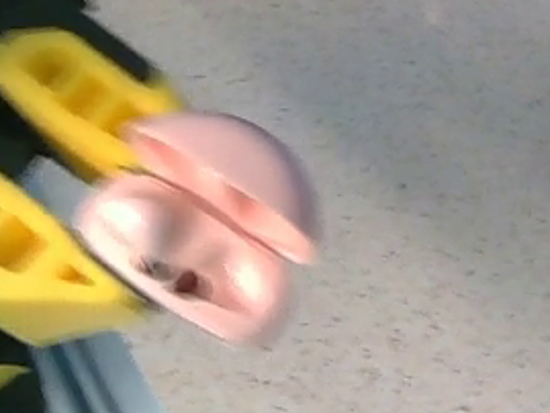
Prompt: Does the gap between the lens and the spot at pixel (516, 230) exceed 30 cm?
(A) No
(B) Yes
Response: (B) Yes

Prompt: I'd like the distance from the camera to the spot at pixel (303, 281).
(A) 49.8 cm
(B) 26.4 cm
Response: (A) 49.8 cm

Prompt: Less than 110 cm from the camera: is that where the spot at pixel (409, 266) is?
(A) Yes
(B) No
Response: (A) Yes

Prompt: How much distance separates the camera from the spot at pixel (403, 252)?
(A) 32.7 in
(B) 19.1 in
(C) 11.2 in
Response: (B) 19.1 in

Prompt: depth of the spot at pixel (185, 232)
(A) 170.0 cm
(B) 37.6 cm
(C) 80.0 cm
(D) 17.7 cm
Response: (D) 17.7 cm

